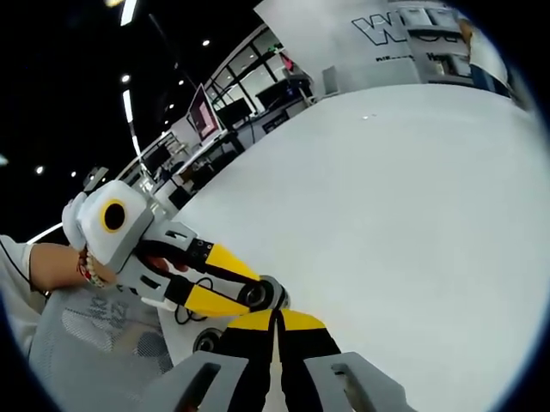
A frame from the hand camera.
How far is the spot at (363, 311) located from the spot at (222, 242)?
1) 39 cm
2) 21 cm
2)
State how much farther from the camera the spot at (222, 242) is than the spot at (405, 218).
1) 26 cm
2) 13 cm
2)
Which is at a greater distance from the camera, the spot at (143, 177) or the spot at (374, 232)?
1) the spot at (143, 177)
2) the spot at (374, 232)
1)
For this image, determine the depth of the spot at (241, 326).
1) 11 cm
2) 8 cm
3) 6 cm
4) 16 cm
2)
Is the spot at (363, 311) nearer than 5 cm to the camera or not?
1) No
2) Yes
1)
What's the depth of the spot at (334, 252) in this frame?
1) 54 cm
2) 8 cm
3) 29 cm
4) 15 cm
4)
